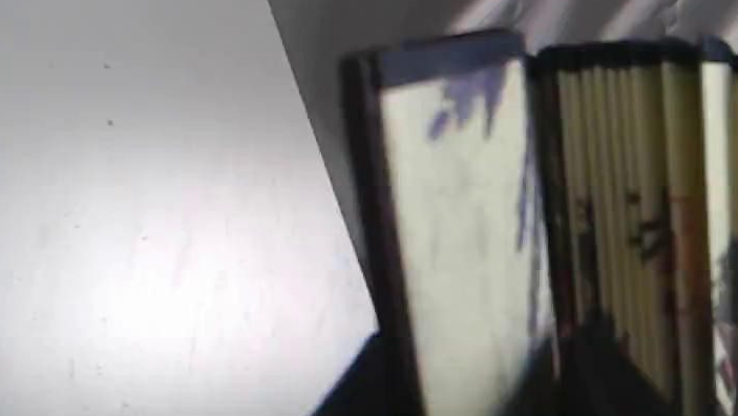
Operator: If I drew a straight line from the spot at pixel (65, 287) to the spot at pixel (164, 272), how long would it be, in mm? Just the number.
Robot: 62
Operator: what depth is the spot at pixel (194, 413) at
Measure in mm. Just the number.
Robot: 318
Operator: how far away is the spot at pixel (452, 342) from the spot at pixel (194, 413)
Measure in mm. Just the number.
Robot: 241
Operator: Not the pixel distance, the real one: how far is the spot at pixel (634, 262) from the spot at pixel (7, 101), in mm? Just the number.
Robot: 132
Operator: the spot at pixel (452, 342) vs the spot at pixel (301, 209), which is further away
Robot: spot at pixel (301, 209)
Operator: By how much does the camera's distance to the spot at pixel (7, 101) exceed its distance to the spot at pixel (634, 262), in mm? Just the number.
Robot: 68
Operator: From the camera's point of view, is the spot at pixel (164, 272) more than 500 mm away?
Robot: nope
